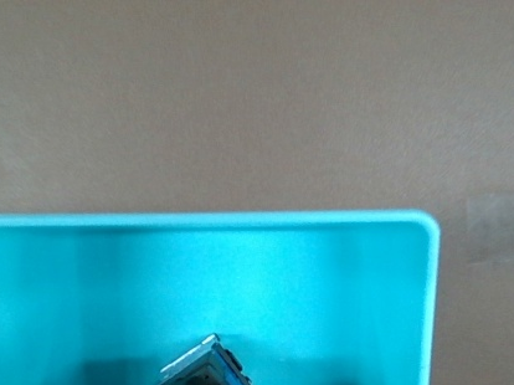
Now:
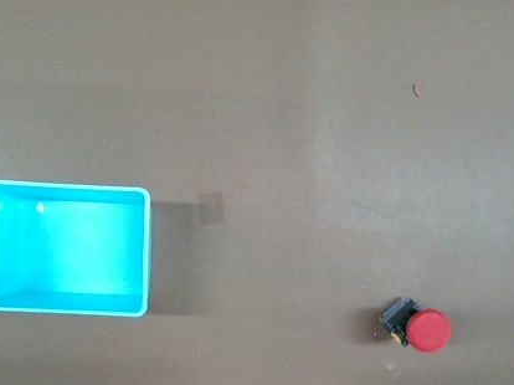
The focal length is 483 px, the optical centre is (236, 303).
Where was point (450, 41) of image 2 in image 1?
out of view
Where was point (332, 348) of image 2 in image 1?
out of view
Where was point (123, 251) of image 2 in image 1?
[303, 331]
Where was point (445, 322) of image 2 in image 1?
out of view
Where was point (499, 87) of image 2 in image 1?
out of view
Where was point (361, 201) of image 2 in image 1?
out of view
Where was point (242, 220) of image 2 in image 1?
out of view
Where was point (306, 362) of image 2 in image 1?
out of view
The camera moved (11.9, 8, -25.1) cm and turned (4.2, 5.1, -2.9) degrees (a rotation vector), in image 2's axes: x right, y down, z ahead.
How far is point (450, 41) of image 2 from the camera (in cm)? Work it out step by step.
In image 1: out of view, so can't triangulate
Estimated depth ≈ 45.8 cm
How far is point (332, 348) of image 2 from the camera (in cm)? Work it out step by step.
In image 1: out of view, so can't triangulate
Estimated depth ≈ 49.5 cm
